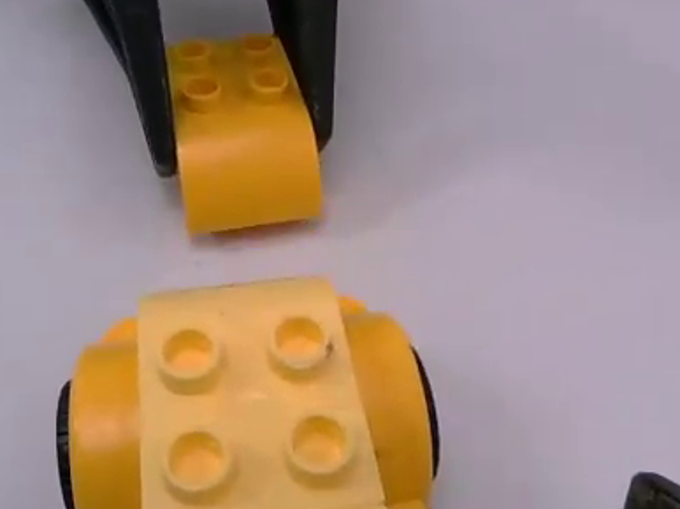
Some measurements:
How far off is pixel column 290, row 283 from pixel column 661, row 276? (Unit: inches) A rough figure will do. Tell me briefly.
About 4 inches.
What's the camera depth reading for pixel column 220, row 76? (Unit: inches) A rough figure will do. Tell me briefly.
The camera is 7 inches from pixel column 220, row 76.
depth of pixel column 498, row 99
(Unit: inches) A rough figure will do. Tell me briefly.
Close to 8 inches.
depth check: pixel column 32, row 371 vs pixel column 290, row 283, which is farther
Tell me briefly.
Pixel column 32, row 371, by depth.
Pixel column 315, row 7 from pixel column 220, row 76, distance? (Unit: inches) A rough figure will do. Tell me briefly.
About 1 inch.
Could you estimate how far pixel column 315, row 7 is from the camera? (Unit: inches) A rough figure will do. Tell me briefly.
Roughly 6 inches from the viewpoint.
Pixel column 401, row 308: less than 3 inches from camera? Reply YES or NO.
NO
